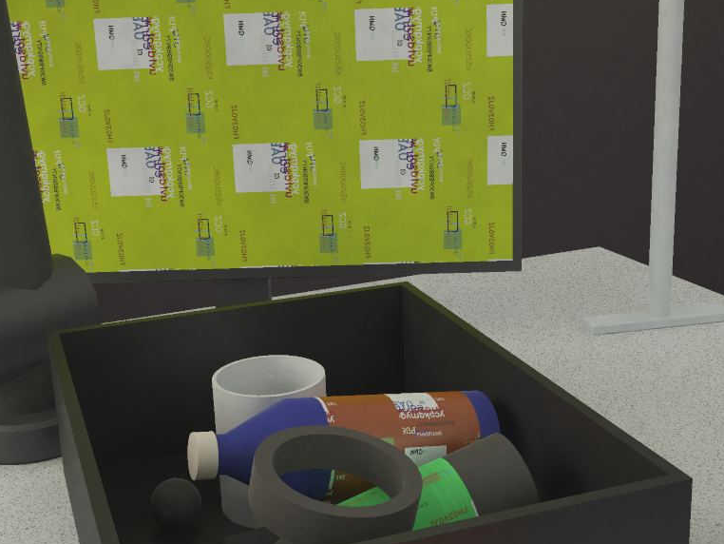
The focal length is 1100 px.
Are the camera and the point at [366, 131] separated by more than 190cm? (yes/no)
no
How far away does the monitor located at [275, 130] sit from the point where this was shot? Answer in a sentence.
It's roughly 106cm from the lens.
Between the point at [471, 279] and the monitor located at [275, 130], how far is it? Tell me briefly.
Approximately 39cm.
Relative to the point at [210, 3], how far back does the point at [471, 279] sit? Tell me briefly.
By about 33cm.
